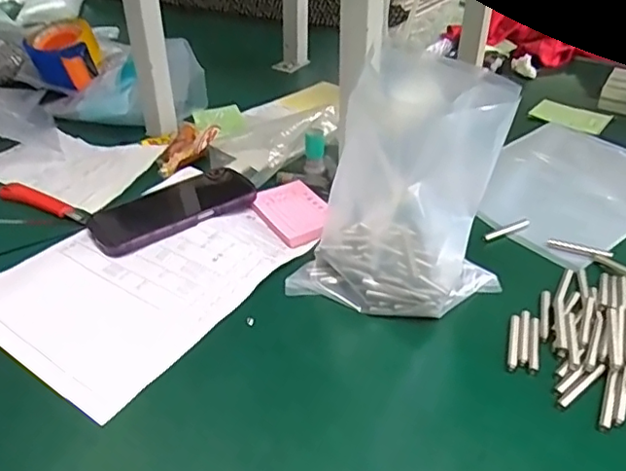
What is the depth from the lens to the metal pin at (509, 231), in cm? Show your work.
Edge pixels: (483, 239), (529, 221)
Physical size across the line of sight ≈ 5.0 cm
Size in pixels = sqrt((529 - 483)^2 + (239 - 221)^2) = 49 px
Focal length ≈ 580 px
Depth = focal length * physical size / size in pixels = 580 * 5.0 / 49 = 59.2 cm
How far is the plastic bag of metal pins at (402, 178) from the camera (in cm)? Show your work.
Edge pixels: (458, 59), (381, 315)
Physical size across the line of sight ≈ 21.5 cm
Size in pixels = sqrt((458 - 381)^2 + (315 - 59)^2) = 267 px
Depth = focal length * physical size / size in pixels = 580 * 21.5 / 267 = 46.7 cm
